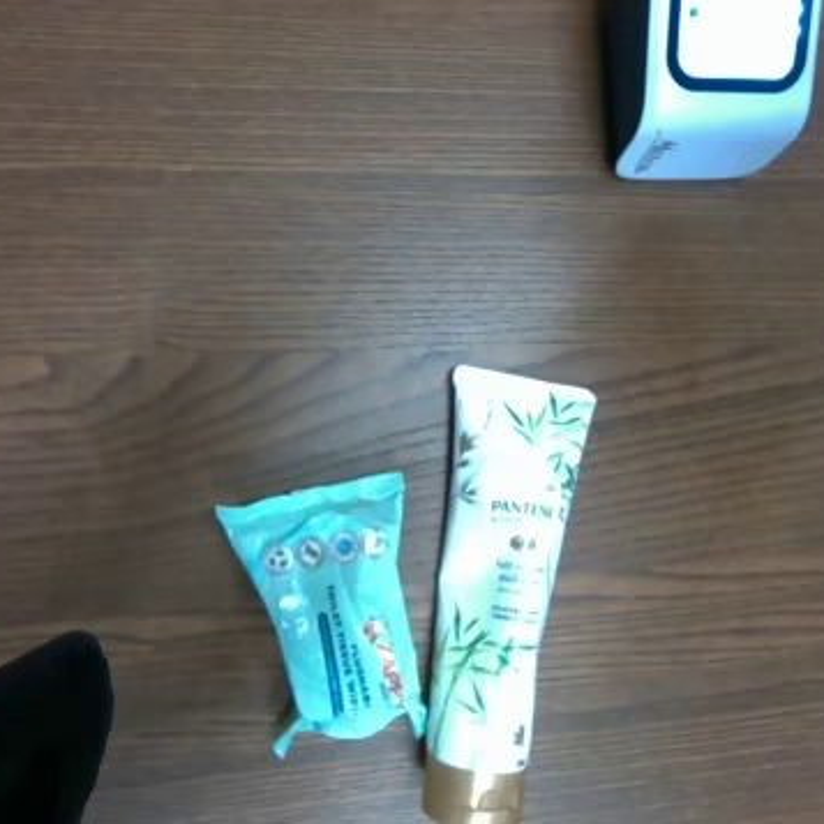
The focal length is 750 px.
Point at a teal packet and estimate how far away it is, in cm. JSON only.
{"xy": [315, 536], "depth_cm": 34.8}
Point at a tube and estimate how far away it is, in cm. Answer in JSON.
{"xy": [520, 416], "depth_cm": 37.2}
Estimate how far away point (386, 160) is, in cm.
38.4
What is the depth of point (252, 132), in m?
0.371
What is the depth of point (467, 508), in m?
0.364
